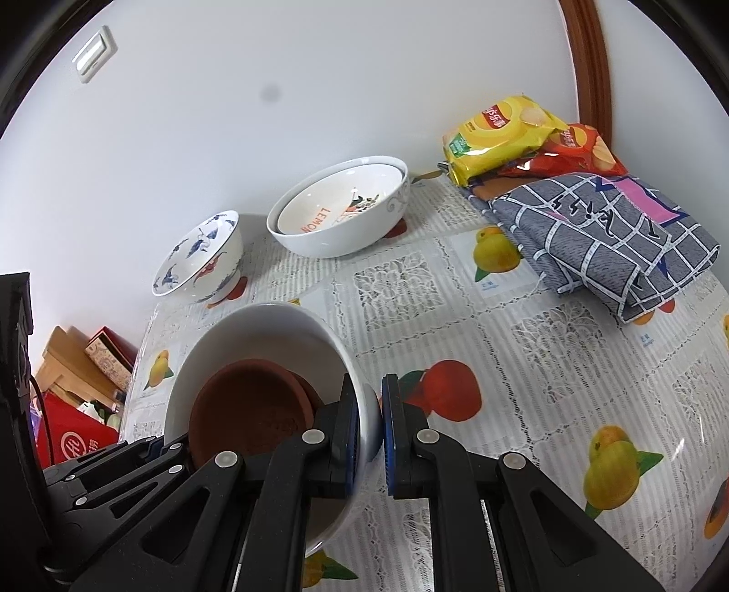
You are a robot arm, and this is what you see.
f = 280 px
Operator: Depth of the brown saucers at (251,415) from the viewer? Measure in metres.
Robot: 0.127 metres
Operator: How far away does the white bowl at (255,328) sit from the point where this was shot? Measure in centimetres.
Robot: 13.7 centimetres
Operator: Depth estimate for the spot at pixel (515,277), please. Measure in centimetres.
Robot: 24.8 centimetres
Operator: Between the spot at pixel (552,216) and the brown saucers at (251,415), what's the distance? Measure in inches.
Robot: 10.9 inches
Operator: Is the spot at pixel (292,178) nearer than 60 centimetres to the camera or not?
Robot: Yes
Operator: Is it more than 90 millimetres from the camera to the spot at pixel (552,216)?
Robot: Yes
